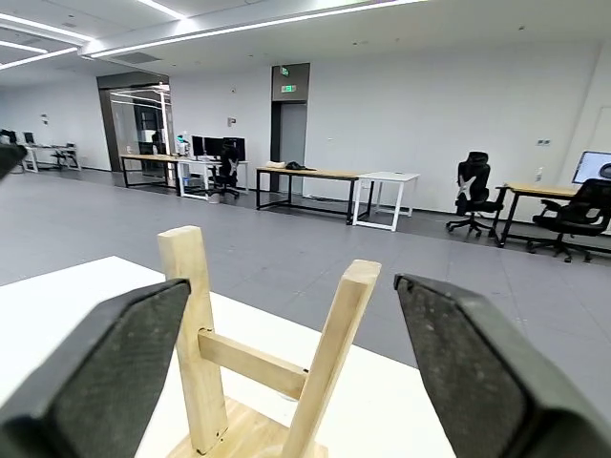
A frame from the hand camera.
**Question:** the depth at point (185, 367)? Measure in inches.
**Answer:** The camera is 8.8 inches from point (185, 367).

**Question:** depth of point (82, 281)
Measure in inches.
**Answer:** Roughly 23.5 inches from the viewpoint.

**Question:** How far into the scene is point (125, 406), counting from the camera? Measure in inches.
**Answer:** Its depth is about 2.6 inches.

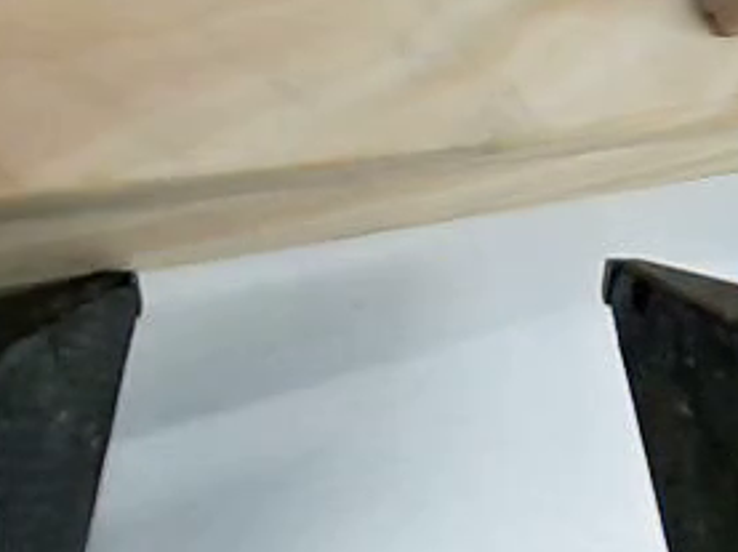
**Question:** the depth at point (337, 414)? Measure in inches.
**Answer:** The camera is 4.7 inches from point (337, 414).

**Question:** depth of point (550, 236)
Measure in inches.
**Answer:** Roughly 5.9 inches from the viewpoint.

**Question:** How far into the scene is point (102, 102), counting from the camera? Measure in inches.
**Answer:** Its depth is about 3.0 inches.

